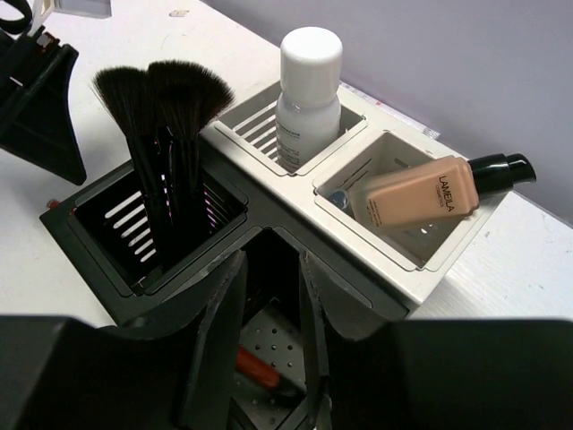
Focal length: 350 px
In the direction the gripper is pointing, would moving 22 cm leave the fingertips short of the white-capped bottle at (311,49)? Yes or no? -> No
What is the camera-frame offset (left/right, up/down, forward/back) of the white-capped bottle at (311,49) relative to the black brush at (122,87)? -> Right by 10.7 cm, up by 1.9 cm, back by 0.3 cm
Along the horizontal axis, is the square tan bottle at (444,188) right of the end effector? Yes or no? -> Yes
Would going 3 cm forward take the gripper's fingertips beyond the square tan bottle at (444,188)? Yes or no? -> No
To land on the square tan bottle at (444,188), should the black brush at (122,87) move up or down on screen? -> Down
